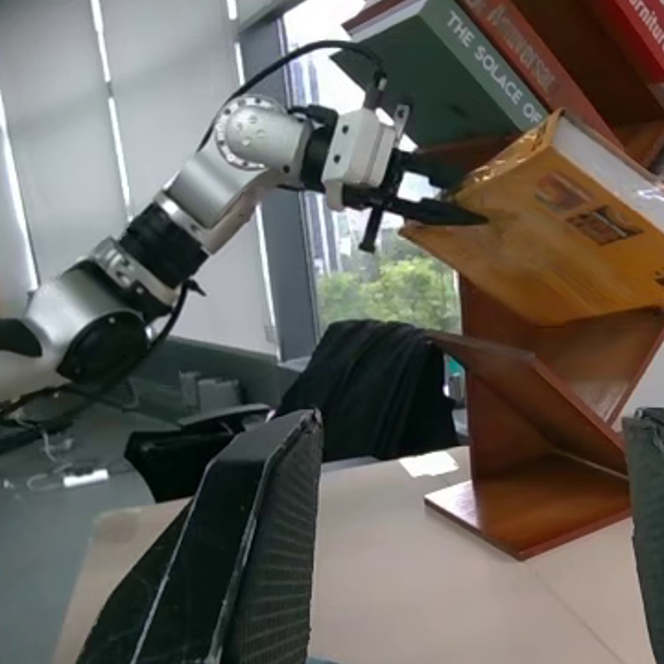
- depth at the teal-green book at pixel (443,67): 53.5cm
- object width the teal-green book at pixel (443,67): 12.1cm
